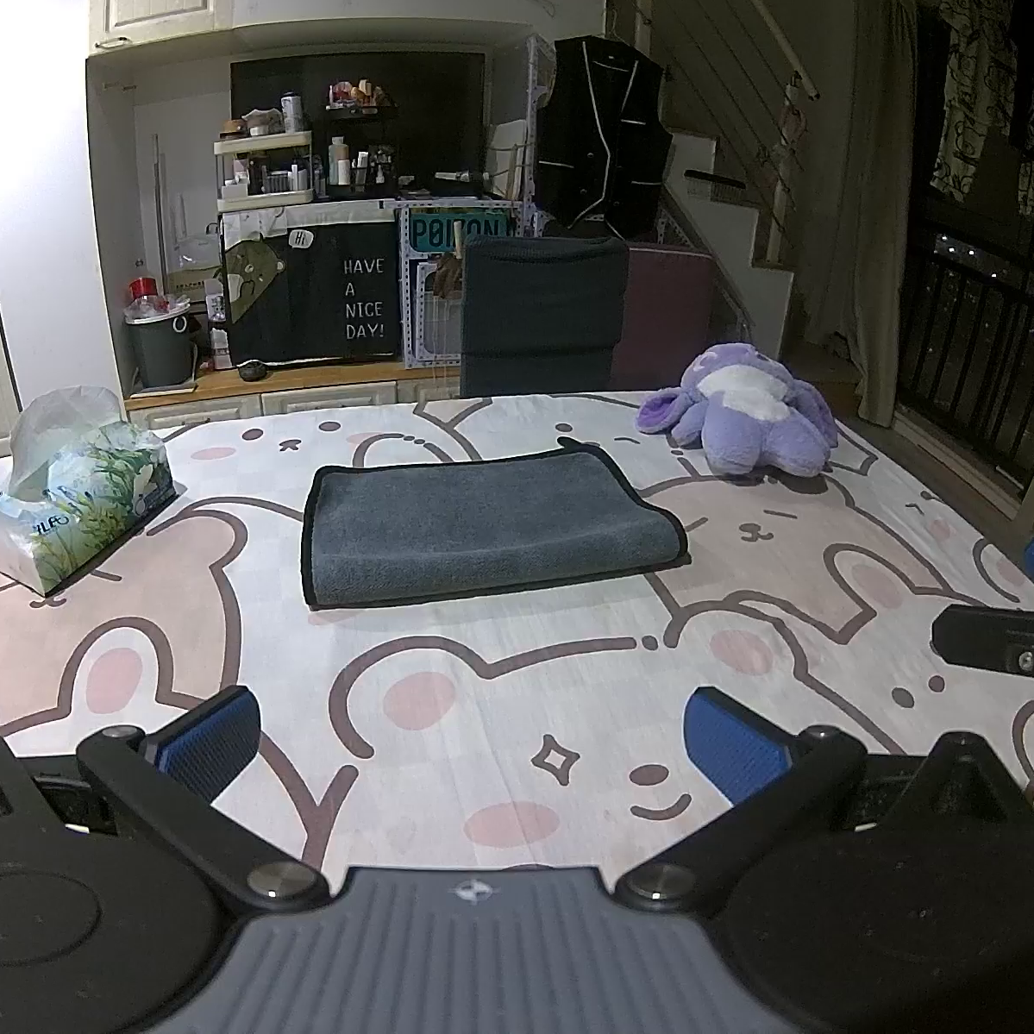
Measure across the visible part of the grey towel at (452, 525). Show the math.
Actual size ≈ 30.0 cm
Edges: (301, 543), (650, 502)
Size in the image = √((650 − 301)² + (543 − 502)²) = 351 px
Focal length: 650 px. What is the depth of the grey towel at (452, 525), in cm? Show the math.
Depth = focal length × actual size ÷ size in the image = 650 × 30.0 ÷ 351 = 55.6 cm
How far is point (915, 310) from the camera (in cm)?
237.9
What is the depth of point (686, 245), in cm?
210.5
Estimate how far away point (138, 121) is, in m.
1.79
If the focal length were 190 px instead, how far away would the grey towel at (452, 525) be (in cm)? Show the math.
Depth = focal length × actual size ÷ size in the image = 190 × 30.0 ÷ 351 = 16.2 cm
